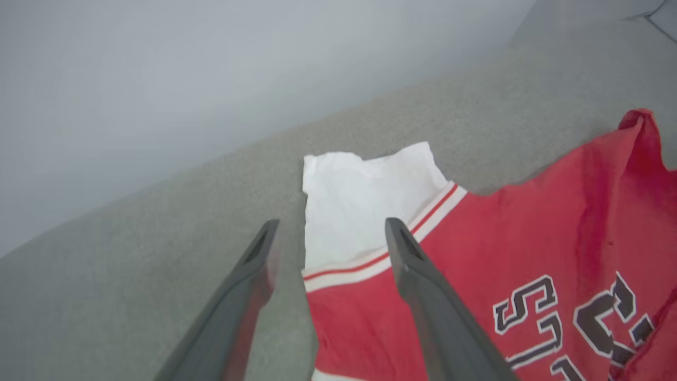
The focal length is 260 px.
1. What depth does the camera see pixel x=612, y=186 at (inches)? Answer in JSON.
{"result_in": 9.9}
